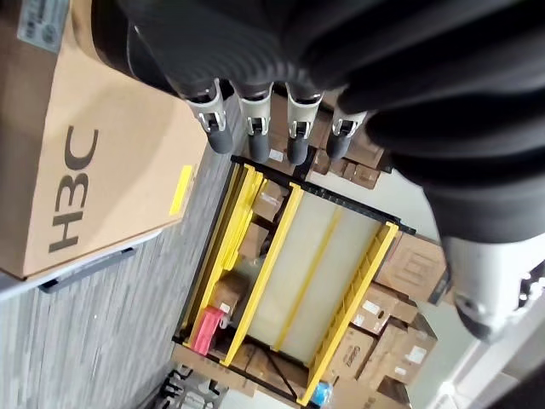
(1) Checking: how far is the spot at pixel (519, 76) from my camera right now?
a) 82 mm
b) 142 mm
c) 47 mm
d) 245 mm
Solution: a
(2) Depth of the spot at pixel (420, 42) from the viewer?
a) 83 mm
b) 38 mm
c) 8 mm
d) 18 mm
Solution: a
(3) When you look at this picture and think about how far things are from the camera, which would you say is nearer, the spot at pixel (389, 357) or the spot at pixel (156, 30)?
a) the spot at pixel (156, 30)
b) the spot at pixel (389, 357)
Solution: a
(4) How far away does the spot at pixel (286, 66) sit from the point where this was shot?
a) 120 mm
b) 53 mm
c) 80 mm
Solution: c
(5) Camera distance of the spot at pixel (397, 238)?
a) 899 mm
b) 1738 mm
Solution: b
(6) From this vantage point, how far off is the spot at pixel (483, 211)?
a) 184 mm
b) 106 mm
c) 319 mm
Solution: b
(7) Distance, the spot at pixel (483, 211) to the spot at pixel (397, 238)?
a) 1776 mm
b) 865 mm
Solution: a
